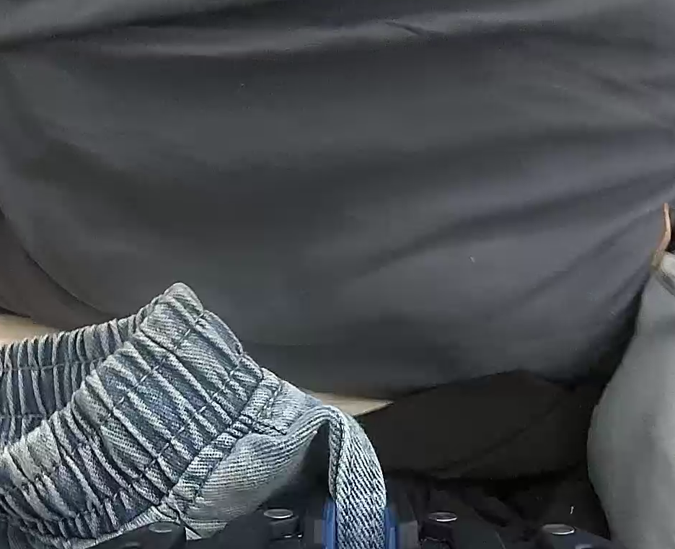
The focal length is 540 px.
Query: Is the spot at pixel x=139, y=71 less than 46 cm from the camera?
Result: Yes.
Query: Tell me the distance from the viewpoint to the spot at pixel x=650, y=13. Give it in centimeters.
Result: Maybe 19.9 cm.
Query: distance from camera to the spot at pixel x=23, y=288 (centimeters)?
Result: That's 30.6 cm.
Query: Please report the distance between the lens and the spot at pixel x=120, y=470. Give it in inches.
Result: Maybe 4.6 in.
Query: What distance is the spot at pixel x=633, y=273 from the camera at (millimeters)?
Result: Depth: 279 mm.
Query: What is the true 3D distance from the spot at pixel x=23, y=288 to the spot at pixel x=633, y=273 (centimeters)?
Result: That's roughly 37.5 cm.
